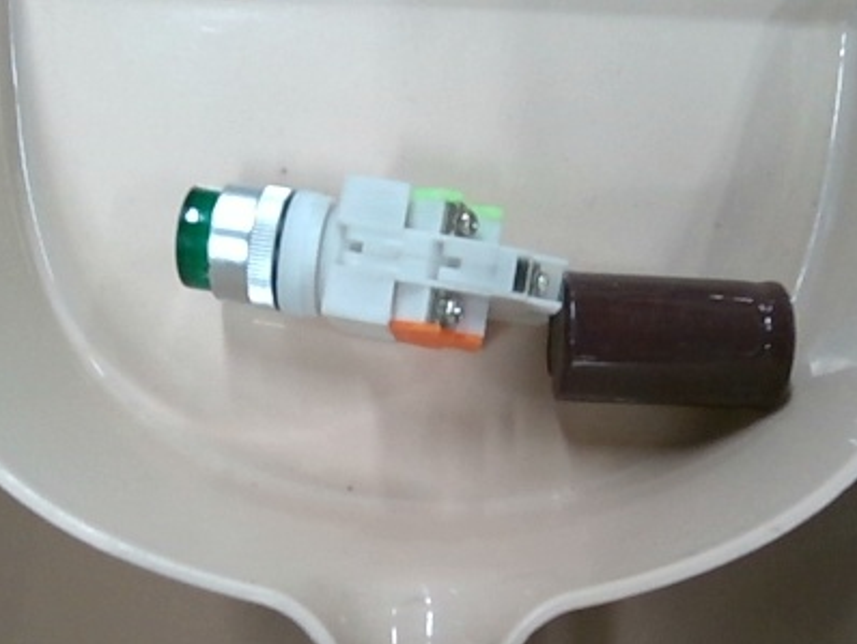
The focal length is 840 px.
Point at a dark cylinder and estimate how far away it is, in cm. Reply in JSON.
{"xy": [634, 337], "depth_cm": 19.5}
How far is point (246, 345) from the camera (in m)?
0.213
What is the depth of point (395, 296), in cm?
19.8
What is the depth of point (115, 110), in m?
0.214
